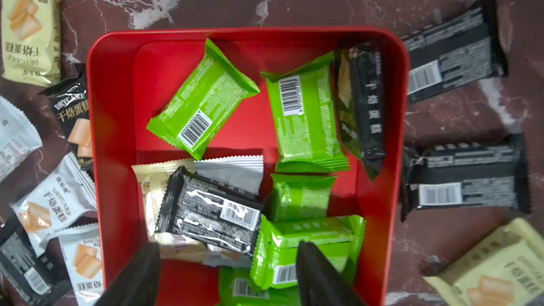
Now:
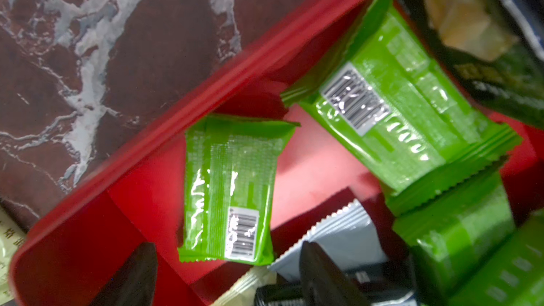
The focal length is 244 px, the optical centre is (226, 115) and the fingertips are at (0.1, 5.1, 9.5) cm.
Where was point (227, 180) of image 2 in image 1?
[208, 93]
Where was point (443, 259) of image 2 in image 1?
[284, 203]
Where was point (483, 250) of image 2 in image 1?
[304, 215]
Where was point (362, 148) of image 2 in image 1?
[280, 122]
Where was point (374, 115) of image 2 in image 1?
[295, 109]
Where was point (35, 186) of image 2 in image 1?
[90, 26]
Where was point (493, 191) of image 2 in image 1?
[324, 188]
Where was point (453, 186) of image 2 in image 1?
[309, 172]
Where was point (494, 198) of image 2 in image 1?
[323, 191]
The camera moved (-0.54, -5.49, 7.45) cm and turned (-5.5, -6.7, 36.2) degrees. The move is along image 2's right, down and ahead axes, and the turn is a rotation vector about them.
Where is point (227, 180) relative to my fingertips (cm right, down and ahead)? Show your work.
Match in image 1: (208, 93)
Lens distortion: small
Corrected for the turn = (208, 93) rotated by (5.5, 6.7, -36.2) degrees = (218, 77)
Shift in y = 77 - 180 = -103 px
Pixels from centre = 77 - 115 = -38 px
Depth = (focal length · move down - pixels from centre · move ahead) / shift = (244 · (-5.49) - (-38) · 7.45) / (-103) = (-1339.56 - (-283.1)) / (-103) = -1056.46 / (-103) = 10.3 cm
Right of the camera = (x - centre x) · depth / focal length = (227 - 226) · 10.3 / 244 = 0.0 cm
Down from the camera = (y - centre y) · depth / focal length = (180 - 115) · 10.3 / 244 = 2.7 cm
Offset = (right, down, depth) - fingertips = (0.0, 2.7, 10.3) - (0.1, 5.1, 9.5) = (-0.1, -2.4, 0.8) cm
Would the fingertips close on that exact spot? no
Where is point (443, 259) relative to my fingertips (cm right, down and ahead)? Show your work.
Match in image 1: (284, 203)
Lens distortion: small
Corrected for the turn = (284, 203) rotated by (5.5, 6.7, -36.2) degrees = (347, 121)
Shift in y = 121 - 259 = -138 px
Pixels from centre = 121 - 115 = 6 px
Depth = (focal length · move down - pixels from centre · move ahead) / shift = (244 · (-5.49) - 6 · 7.45) / (-138) = (-1339.56 - 44.7) / (-138) = -1384.26 / (-138) = 10.0 cm
Right of the camera ≈ 8.9 cm
Down from the camera ≈ 5.6 cm
Offset = (right, down, depth) - fingertips = (8.9, 5.6, 10.0) - (0.1, 5.1, 9.5) = (8.8, 0.5, 0.5) cm
Would the fingertips close on that exact spot? no
